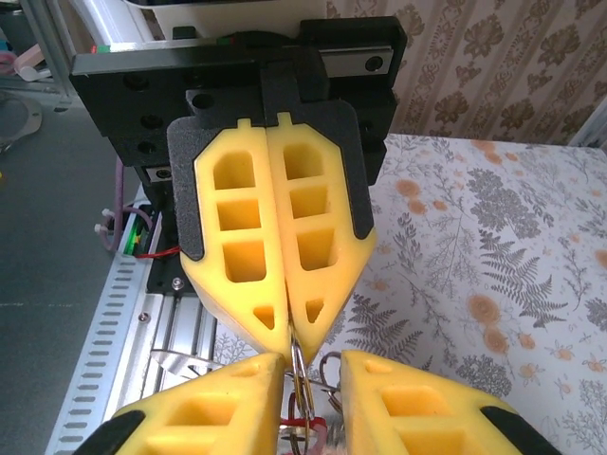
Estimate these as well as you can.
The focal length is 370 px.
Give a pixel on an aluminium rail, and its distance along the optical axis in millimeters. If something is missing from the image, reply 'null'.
(142, 314), 398 mm

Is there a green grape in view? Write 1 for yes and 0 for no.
0

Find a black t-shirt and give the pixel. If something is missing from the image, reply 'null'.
null

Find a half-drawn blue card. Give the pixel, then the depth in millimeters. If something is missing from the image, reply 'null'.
null

